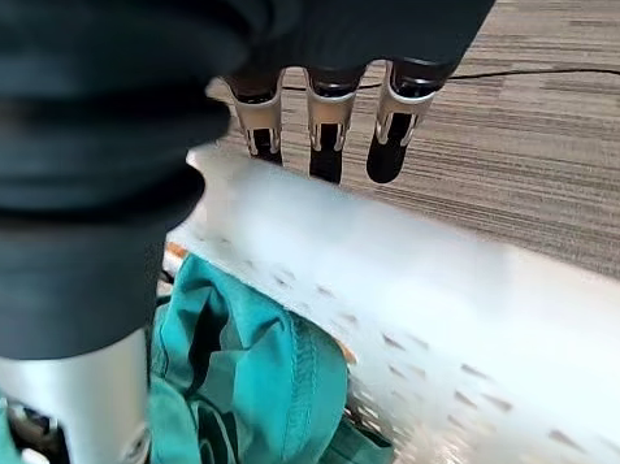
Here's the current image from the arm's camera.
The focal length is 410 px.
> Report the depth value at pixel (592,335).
roughly 6.7cm
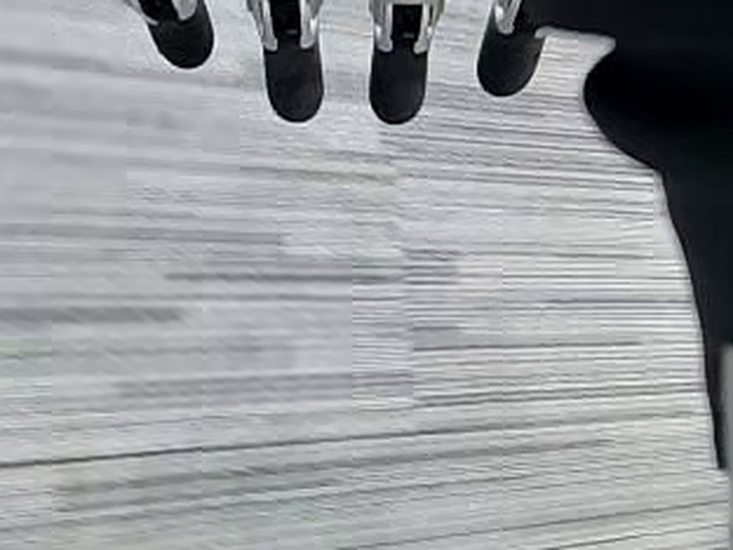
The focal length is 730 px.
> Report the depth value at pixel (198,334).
roughly 54.5cm
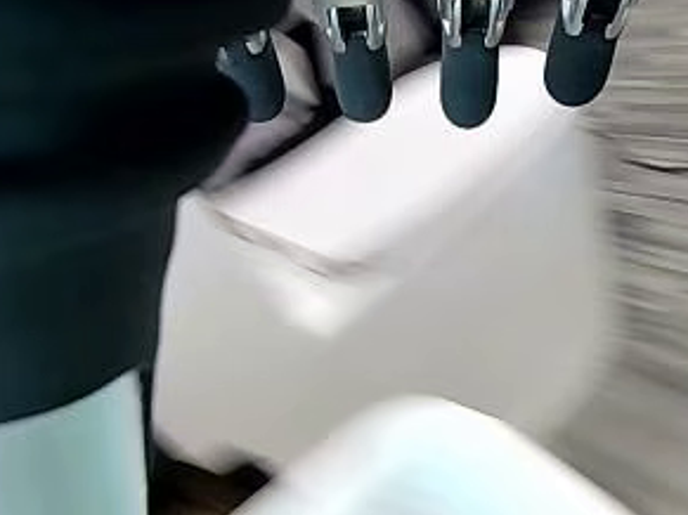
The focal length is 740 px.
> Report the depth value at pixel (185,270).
roughly 55.1cm
